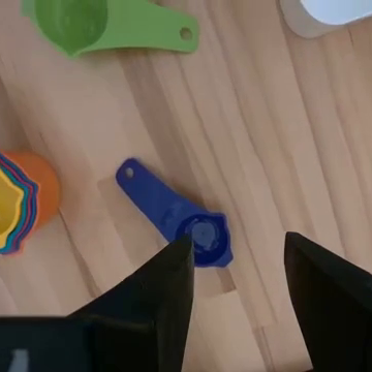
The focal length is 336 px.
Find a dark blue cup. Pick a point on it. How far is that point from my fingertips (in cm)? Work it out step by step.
Where the fingertips would meet: pixel (242, 243), depth: about 10.9 cm
Dark blue cup: pixel (184, 218), depth: about 30.4 cm
Forward = object depth - fingertip depth = 30.4 - 10.9 = 19.5 cm
Right of the fingertips: about -3.3 cm
Down from the fingertips: about 1.0 cm
Total distance = sqrt(forward^2 + right^2 + down^2) = sqrt(19.5^2 + (-3.3)^2 + 1.0^2) = 19.8 cm
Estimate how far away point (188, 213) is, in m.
0.30
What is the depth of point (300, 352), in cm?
35.5
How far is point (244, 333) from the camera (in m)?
0.35
